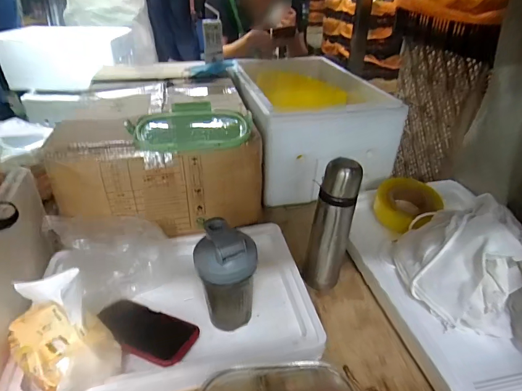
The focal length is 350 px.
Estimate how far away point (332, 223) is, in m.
0.578
